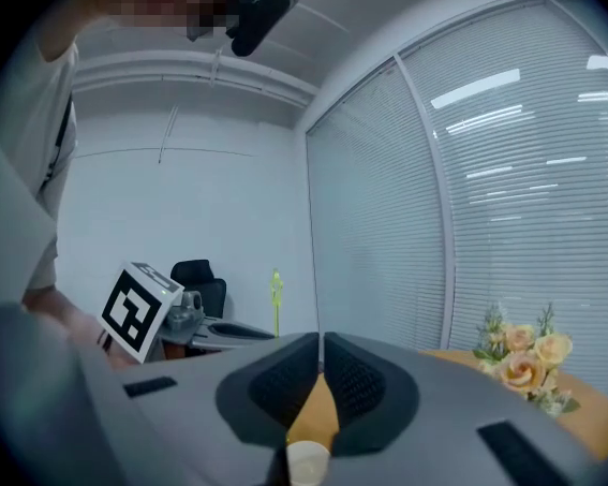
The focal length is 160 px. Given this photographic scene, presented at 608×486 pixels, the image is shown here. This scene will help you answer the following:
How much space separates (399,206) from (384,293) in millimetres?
494

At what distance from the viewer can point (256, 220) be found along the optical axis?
147.5cm

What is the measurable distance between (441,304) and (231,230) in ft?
5.094

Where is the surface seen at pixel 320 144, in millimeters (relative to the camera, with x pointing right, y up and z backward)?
(130, 879, -1321)

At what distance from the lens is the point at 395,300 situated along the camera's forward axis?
0.776 metres

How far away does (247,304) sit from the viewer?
137.4cm

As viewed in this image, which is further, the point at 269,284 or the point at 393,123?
the point at 269,284

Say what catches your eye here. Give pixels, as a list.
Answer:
- cup (307, 465)

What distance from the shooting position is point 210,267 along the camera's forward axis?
4.183ft

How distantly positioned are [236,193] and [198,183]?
1.132 ft

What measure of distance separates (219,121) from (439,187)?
193.3 centimetres

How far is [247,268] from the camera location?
1.403 m

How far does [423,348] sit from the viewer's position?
60.7cm

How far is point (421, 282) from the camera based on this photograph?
0.649 meters

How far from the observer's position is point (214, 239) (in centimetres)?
130.8

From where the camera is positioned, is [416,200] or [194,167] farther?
[194,167]

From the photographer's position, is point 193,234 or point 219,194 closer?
point 193,234

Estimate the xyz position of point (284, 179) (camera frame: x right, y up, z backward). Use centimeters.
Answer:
(-20.4, 65.5, -162.7)
